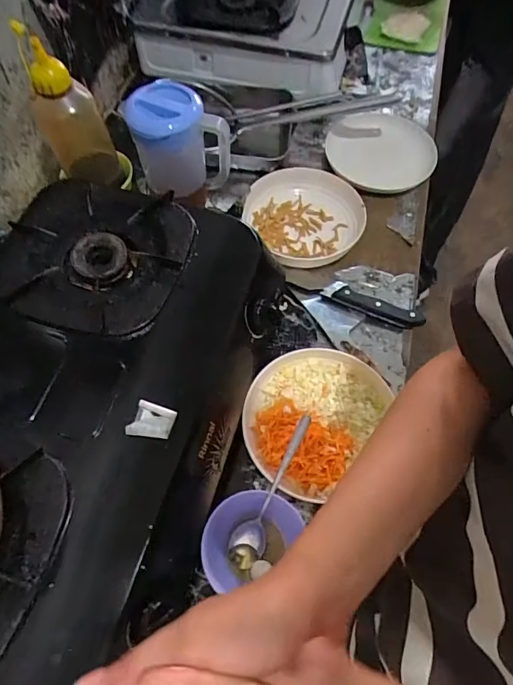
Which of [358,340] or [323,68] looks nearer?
[358,340]

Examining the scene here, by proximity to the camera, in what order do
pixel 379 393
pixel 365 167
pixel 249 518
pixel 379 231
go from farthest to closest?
pixel 365 167
pixel 379 231
pixel 379 393
pixel 249 518

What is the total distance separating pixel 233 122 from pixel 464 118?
75.0 centimetres

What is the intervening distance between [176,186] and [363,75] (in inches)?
22.21

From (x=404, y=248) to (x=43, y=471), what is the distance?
23.52 inches

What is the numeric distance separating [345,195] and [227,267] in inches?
9.46

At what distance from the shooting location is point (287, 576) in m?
0.232

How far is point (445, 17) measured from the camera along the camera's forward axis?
111.6cm

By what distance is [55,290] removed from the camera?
0.547 m

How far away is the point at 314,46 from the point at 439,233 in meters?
0.712

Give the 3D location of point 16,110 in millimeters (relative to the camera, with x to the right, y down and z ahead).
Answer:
(-342, -330, 635)

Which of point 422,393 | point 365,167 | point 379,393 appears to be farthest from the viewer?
point 365,167

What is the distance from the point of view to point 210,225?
23.70 inches

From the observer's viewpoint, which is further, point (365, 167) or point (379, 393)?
point (365, 167)

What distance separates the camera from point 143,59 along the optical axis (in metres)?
0.898

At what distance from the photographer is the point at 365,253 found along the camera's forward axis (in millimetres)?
708

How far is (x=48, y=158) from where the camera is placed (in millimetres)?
708

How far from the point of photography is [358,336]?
0.648 meters

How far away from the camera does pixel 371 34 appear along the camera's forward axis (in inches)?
42.83

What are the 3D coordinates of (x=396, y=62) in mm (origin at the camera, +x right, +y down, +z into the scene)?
(323, -643, 1027)

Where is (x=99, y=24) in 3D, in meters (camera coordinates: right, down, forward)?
(-0.284, -0.575, 0.807)

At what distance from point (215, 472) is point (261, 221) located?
0.418 meters

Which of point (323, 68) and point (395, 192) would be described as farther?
point (323, 68)
